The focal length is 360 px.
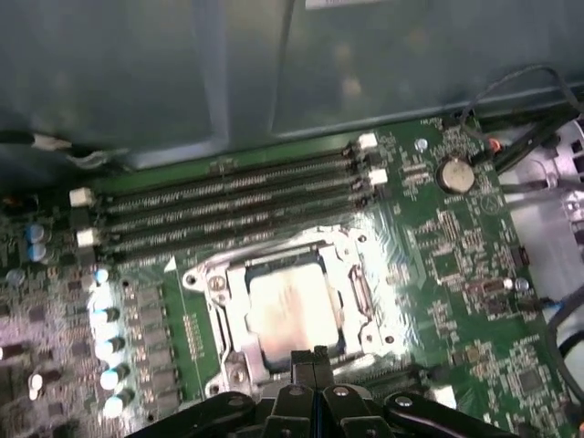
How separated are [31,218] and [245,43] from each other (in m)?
0.144

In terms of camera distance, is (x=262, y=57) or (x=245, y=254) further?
(x=245, y=254)

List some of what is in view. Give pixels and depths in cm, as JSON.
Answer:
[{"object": "cpu cover", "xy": [235, 315], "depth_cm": 18.0}]

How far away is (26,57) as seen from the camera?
10.3 centimetres

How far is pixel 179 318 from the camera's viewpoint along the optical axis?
182mm

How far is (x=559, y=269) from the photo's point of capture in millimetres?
233

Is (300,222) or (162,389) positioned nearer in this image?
(162,389)

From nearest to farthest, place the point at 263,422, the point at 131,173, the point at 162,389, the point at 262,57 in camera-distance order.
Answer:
the point at 263,422
the point at 262,57
the point at 162,389
the point at 131,173

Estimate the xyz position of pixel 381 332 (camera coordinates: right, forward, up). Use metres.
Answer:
(0.049, 0.194, -0.059)

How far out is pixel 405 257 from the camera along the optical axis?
0.204 metres

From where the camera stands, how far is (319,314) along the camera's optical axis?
184mm

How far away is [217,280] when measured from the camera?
183mm

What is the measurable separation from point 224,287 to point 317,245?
5.3 centimetres

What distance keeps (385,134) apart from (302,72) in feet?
0.298

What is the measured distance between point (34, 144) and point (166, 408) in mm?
129

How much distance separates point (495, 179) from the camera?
0.725 feet

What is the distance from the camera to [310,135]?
205 millimetres

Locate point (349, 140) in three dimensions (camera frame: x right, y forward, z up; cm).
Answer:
(3.4, 20.9, 4.8)
